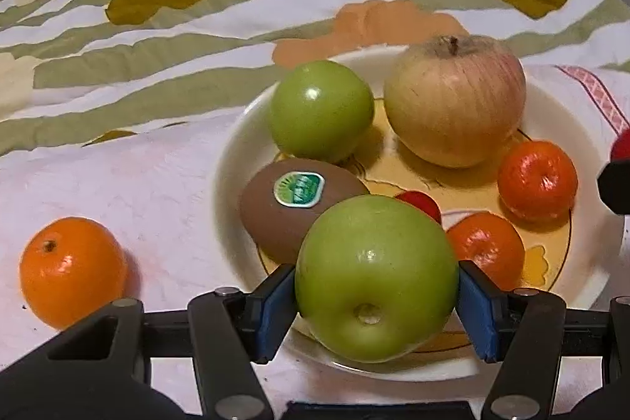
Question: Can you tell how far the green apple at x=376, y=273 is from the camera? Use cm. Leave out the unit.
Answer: 12.8

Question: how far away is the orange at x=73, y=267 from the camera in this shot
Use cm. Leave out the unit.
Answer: 17.5

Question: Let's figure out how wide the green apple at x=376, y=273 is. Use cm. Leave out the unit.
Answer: 4.9

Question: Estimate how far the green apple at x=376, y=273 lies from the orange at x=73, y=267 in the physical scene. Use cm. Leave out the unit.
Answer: 14.6

